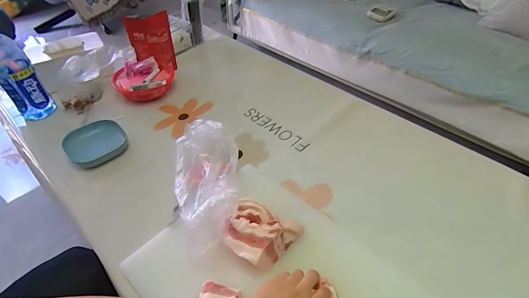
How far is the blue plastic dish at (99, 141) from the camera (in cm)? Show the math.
Opposite edges: (67, 156), (123, 129)
True size ≈ 15.5 cm
Size in pixels = √((123 − 67)² + (156 − 129)²) = 62 px
Focal length ≈ 300 px
Depth = focal length × true size ÷ size in pixels = 300 × 15.5 ÷ 62 = 75.0 cm
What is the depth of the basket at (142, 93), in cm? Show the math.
Opposite edges: (111, 84), (174, 76)
True size ≈ 19.2 cm
Size in pixels = √((174 − 111)² + (84 − 76)²) = 64 px
Depth = focal length × true size ÷ size in pixels = 300 × 19.2 ÷ 64 = 90.0 cm
